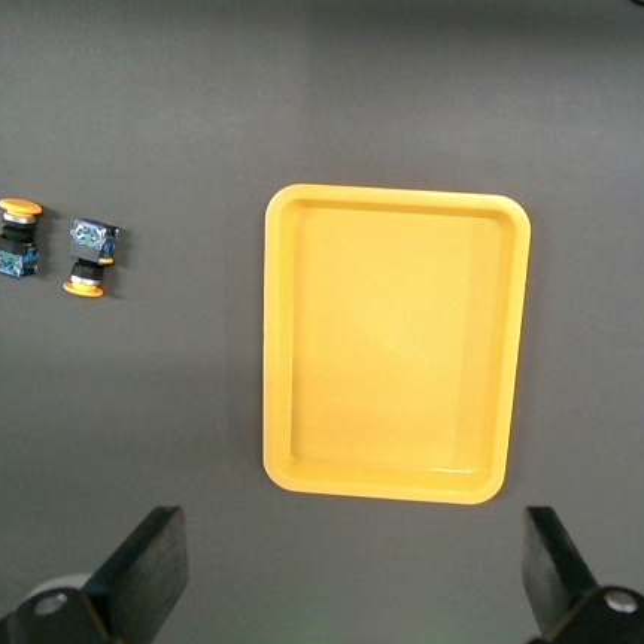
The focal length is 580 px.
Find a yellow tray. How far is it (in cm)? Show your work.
Location: (395, 285)
Endpoints: (381, 497), (399, 190)
Size in pixels = sqrt((399 - 381)**2 + (497 - 190)**2) = 308 px
Real size ~ 33.5 cm
Depth = focal length * real size / size in pixels = 580 * 33.5 / 308 = 63.1 cm
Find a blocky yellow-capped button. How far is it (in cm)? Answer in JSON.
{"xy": [24, 209], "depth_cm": 60.0}
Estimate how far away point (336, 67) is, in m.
0.58
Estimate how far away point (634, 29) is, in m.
0.55
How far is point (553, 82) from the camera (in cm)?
56.9
